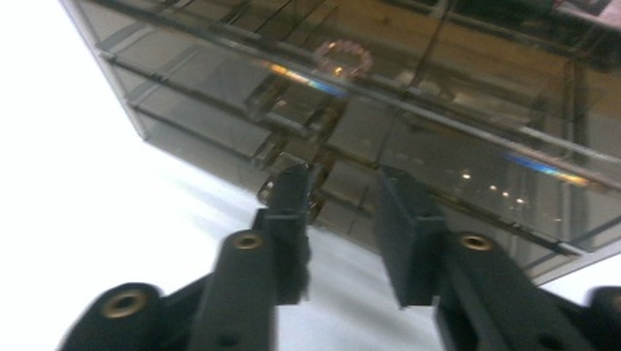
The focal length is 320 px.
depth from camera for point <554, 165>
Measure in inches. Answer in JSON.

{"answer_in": 3.6}

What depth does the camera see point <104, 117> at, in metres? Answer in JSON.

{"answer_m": 0.228}

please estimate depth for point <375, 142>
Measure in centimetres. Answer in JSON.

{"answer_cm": 9.9}

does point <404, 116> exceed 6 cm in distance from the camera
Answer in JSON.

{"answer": true}

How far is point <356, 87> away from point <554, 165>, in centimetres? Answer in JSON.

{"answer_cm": 6.2}

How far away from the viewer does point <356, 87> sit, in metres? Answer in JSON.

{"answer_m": 0.104}

